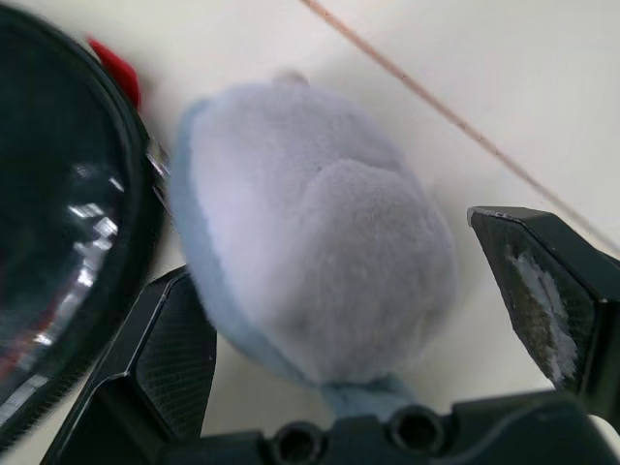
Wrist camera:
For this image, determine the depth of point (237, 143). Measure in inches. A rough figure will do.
approximately 3 in
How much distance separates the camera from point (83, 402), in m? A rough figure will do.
approximately 0.06 m
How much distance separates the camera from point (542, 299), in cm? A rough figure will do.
approximately 7 cm
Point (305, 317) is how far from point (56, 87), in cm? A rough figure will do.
approximately 12 cm
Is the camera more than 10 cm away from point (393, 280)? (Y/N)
N
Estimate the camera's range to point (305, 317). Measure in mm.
approximately 68 mm
